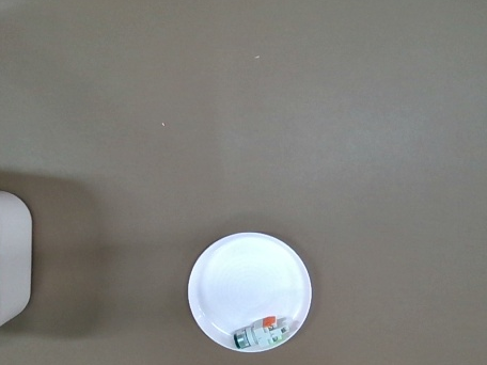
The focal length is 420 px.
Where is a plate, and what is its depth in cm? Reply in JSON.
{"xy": [249, 278], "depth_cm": 62.6}
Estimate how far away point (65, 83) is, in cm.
60.2
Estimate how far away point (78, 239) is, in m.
0.631
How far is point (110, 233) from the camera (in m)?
0.629
